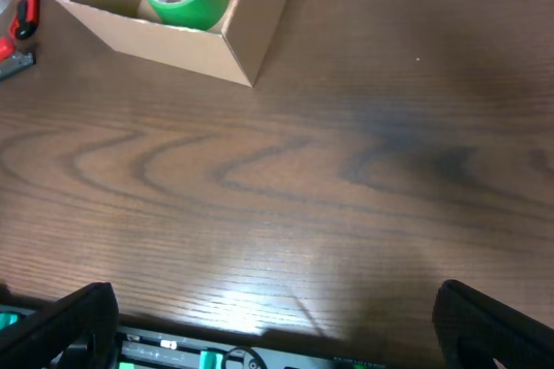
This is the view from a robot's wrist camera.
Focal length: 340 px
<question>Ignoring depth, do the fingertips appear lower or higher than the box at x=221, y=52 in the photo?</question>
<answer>lower</answer>
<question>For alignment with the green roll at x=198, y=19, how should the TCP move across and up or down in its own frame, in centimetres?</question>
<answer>left 8.4 centimetres, then up 8.5 centimetres</answer>
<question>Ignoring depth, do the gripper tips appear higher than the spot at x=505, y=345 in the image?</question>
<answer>yes</answer>
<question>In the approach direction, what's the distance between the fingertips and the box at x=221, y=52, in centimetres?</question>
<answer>about 25.4 centimetres</answer>
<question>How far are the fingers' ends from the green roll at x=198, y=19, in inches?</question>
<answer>about 14.1 inches</answer>
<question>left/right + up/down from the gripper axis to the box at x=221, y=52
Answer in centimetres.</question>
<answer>left 4.8 centimetres, then up 5.4 centimetres</answer>
